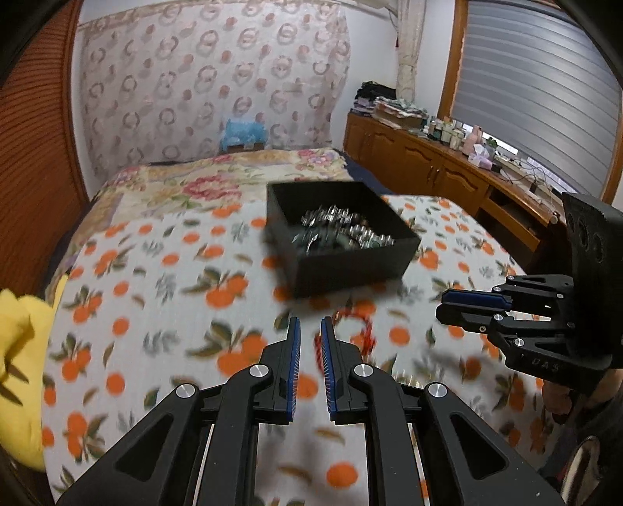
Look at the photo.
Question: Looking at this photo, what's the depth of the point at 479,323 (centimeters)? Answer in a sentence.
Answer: The camera is 13.1cm from the point at 479,323.

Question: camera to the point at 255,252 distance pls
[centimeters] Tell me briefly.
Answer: Roughly 25.9cm from the viewpoint.

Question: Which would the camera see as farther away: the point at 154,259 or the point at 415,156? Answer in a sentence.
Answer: The point at 415,156 sits farther back.

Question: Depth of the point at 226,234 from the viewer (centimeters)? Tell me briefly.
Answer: Approximately 27.5cm.

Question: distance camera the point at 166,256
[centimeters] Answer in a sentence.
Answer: The point at 166,256 sits about 23.7cm away.

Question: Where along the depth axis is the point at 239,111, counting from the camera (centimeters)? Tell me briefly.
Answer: Somewhere near 162.8cm.

